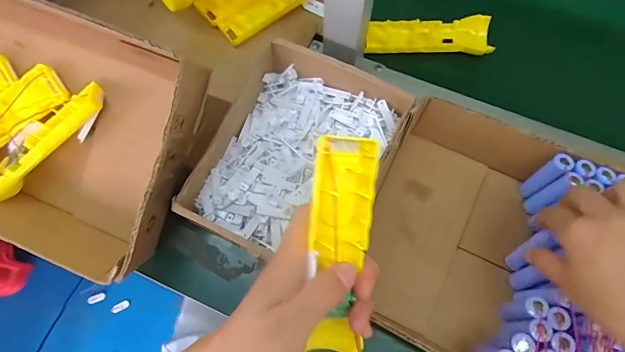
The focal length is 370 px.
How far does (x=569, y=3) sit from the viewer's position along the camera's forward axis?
0.762 metres

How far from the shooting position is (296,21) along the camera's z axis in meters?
0.482

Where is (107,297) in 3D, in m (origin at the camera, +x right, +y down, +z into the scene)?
(-0.626, 0.370, 1.131)

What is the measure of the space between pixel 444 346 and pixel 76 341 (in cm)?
117.7

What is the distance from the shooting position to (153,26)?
493 mm

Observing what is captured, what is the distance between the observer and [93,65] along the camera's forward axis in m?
0.414

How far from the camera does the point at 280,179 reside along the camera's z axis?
40.7 cm

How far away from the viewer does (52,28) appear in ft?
1.261

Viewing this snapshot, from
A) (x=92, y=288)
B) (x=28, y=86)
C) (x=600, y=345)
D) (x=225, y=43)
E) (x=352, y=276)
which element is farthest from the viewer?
(x=92, y=288)

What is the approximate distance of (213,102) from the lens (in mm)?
445

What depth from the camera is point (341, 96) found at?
423 millimetres

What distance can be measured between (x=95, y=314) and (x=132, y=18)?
0.984 meters

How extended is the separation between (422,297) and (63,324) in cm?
113.8

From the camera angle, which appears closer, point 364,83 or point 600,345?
point 600,345

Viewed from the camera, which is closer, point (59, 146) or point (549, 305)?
point (549, 305)

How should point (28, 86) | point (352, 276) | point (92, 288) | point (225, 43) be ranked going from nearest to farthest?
point (352, 276)
point (28, 86)
point (225, 43)
point (92, 288)

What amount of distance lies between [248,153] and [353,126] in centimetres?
12.1

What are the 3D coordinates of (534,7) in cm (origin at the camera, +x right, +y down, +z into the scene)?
(46.6, -35.2, 78.8)

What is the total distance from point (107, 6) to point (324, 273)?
50.7 cm

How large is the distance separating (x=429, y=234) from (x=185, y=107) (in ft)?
0.916

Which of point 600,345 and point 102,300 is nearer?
point 600,345

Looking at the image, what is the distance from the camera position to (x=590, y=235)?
26.6 centimetres

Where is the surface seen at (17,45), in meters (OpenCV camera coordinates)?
(-0.332, -0.147, 0.418)
